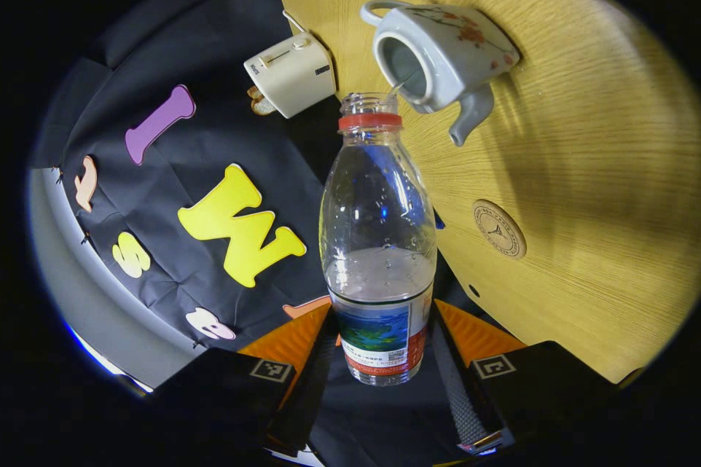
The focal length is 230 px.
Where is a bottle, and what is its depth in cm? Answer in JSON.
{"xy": [377, 243], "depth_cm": 9.6}
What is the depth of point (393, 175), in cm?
9.7
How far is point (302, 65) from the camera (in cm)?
32.4
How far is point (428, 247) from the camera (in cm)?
10.7
